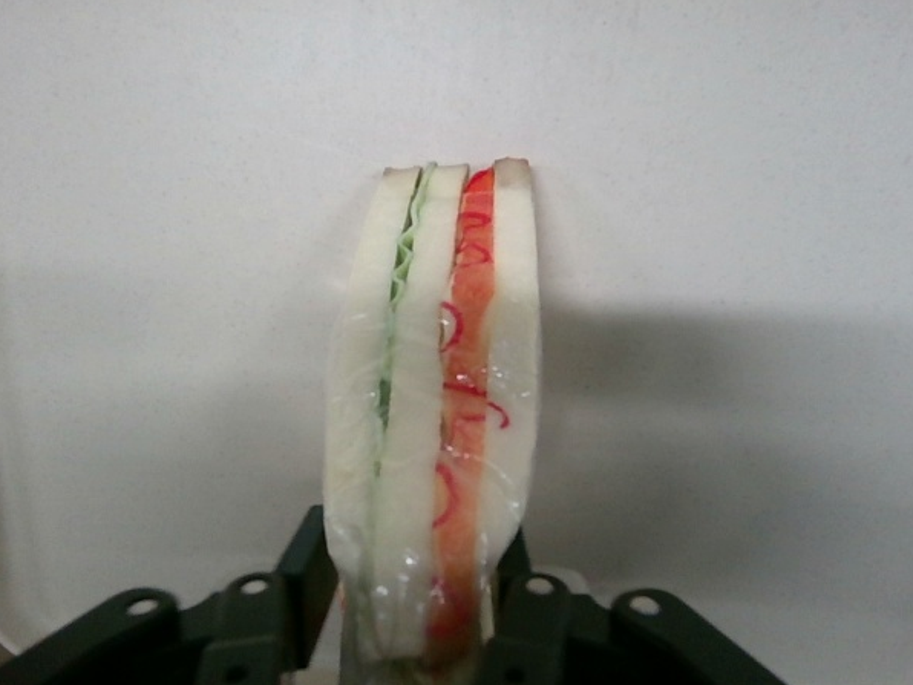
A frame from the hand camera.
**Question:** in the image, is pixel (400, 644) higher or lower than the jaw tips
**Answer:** lower

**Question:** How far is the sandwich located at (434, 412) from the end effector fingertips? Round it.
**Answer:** 5 cm

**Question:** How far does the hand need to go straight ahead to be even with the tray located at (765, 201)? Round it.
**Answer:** 4 cm

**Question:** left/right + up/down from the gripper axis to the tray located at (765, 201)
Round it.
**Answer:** right: 11 cm, up: 9 cm

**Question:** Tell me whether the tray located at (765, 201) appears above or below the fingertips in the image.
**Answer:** above

